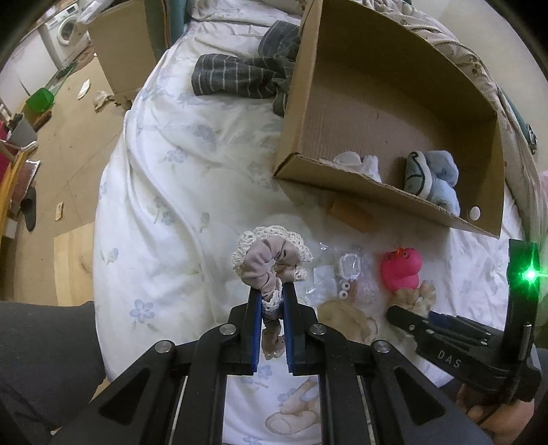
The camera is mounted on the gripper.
Q: distance from camera to point (264,92) (mm)? Digits only.
A: 229
Q: What is the distance between the bed at (164,192) and the beige scrunchie at (271,264), measured point to point (mm)? Digits only.
A: 130
Q: I need to know which of the bed at (164,192) and the beige scrunchie at (271,264) is farther from the camera.
A: bed
Q: Note to self: check how much farther point (236,78) is from the camera than point (153,303). Use mm. Digits only.
A: 59
Q: I need to know: is point (388,198) over 300 millimeters from the camera?
A: No
Q: I need to know which of point (309,339) and point (330,212) is farther from the camera.
A: point (330,212)
